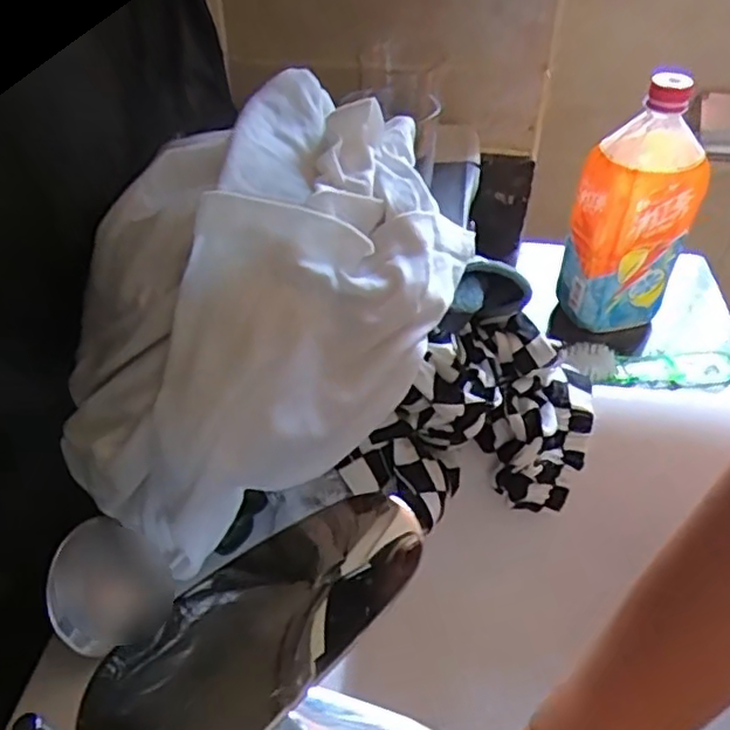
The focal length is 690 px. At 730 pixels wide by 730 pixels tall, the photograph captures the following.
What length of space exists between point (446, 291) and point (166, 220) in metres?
0.14

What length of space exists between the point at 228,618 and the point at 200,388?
0.09m

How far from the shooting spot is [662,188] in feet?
1.80

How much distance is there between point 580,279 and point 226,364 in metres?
0.43

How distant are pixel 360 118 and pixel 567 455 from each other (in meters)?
0.23

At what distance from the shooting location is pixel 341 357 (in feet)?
0.99

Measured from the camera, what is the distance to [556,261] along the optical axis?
79.2 cm

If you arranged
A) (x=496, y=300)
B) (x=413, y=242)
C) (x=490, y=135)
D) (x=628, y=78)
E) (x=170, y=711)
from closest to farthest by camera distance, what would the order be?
(x=170, y=711)
(x=413, y=242)
(x=496, y=300)
(x=490, y=135)
(x=628, y=78)

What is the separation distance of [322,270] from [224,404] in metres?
0.07

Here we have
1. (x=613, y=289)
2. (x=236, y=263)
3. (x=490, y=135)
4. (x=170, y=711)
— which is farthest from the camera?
(x=490, y=135)

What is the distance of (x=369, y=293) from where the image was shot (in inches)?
12.27

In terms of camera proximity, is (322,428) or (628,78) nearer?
(322,428)

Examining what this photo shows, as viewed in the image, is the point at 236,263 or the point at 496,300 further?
the point at 496,300

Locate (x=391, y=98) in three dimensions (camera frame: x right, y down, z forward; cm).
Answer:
(2.2, -22.2, 57.6)

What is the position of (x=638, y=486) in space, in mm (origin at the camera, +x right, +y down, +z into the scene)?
(167, 74, 424)

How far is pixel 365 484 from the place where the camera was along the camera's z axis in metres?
0.37

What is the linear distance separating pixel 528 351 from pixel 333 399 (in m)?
0.15

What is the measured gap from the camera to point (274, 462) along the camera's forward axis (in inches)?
11.74

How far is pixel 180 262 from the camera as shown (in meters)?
0.30

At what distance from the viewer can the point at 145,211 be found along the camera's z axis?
31.0 centimetres

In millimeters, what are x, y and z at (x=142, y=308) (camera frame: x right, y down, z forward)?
(-93, -24, 290)

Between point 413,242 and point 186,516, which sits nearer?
point 186,516

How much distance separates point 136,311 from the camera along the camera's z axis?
11.45 inches
